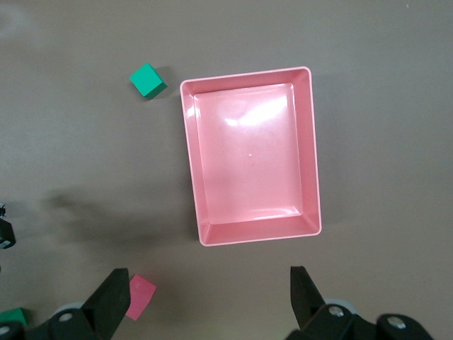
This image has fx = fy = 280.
Aligning with the pink bin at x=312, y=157. Lateral correction? Vertical correction? In metres, please. Just the number. Positive means right and down.
+0.177, -0.043

Still short of the pink bin after the jaws advance 0.8 m straight ahead?
No

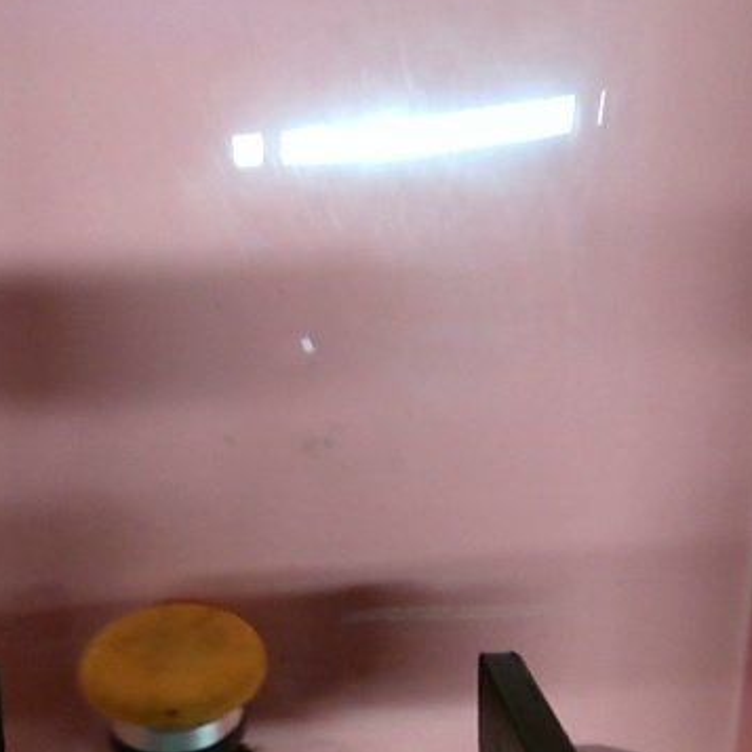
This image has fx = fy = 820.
Aligning with the button. Lateral correction? Vertical correction? In metres, please. Just the number. Count right and down as positive.
-0.013, +0.007

